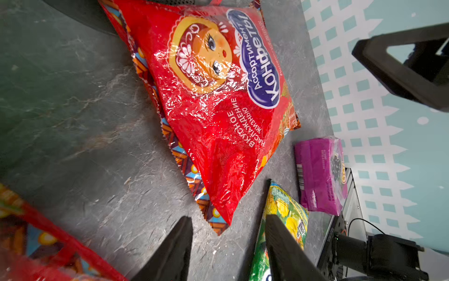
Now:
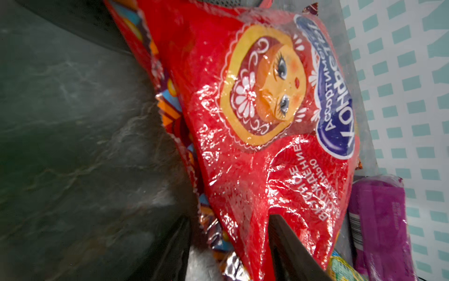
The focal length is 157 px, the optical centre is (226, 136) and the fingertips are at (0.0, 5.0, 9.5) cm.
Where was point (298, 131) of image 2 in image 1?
[232, 87]
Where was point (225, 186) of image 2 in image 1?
[179, 115]
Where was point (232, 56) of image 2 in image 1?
[174, 34]
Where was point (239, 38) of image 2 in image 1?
[177, 24]
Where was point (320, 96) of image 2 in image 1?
[245, 64]
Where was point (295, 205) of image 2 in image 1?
[232, 136]
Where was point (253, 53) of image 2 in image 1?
[188, 33]
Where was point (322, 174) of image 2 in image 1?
[250, 117]
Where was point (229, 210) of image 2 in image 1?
[182, 131]
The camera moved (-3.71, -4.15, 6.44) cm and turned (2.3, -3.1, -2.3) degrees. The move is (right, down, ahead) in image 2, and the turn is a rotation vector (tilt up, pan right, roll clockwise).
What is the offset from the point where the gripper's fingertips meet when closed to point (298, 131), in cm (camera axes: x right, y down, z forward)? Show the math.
Match in image 1: (232, 87)
Lens distortion: small
Corrected for the turn = (232, 87) rotated by (-2.3, 3.1, 2.3) degrees = (242, 94)
Parallax in x = 242 - 298 = -56 px
Pixels from centre = 242 - 226 = 16 px
Depth = (focal length * move right - pixels from centre * move ahead) / parallax = (157 * (-3.71) - 16 * 6.44) / (-56) = (-582.47 - 103.04) / (-56) = -685.51 / (-56) = 12.2 cm
Right of the camera = (x - centre x) * depth / focal length = (298 - 226) * 12.2 / 157 = 5.6 cm
Down from the camera = (y - centre y) * depth / focal length = (131 - 136) * 12.2 / 157 = -0.4 cm
Offset = (right, down, depth) - fingertips = (5.6, -0.4, 12.2) - (0.0, 5.0, 9.5) = (5.6, -5.4, 2.7) cm
Would closing now pinch that exact spot? no
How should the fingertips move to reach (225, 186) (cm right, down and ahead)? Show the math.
Match in image 1: (179, 115)
Lens distortion: small, but non-square pixels can throw off triangulation
Depth by eye ~ 9.0 cm
Right of the camera ~ 0.0 cm
Down from the camera ~ 2.7 cm
Offset = (right, down, depth) - fingertips = (0.0, 2.7, 9.0) - (0.0, 5.0, 9.5) = (0.0, -2.3, -0.5) cm
Would closing now pinch that exact spot? no
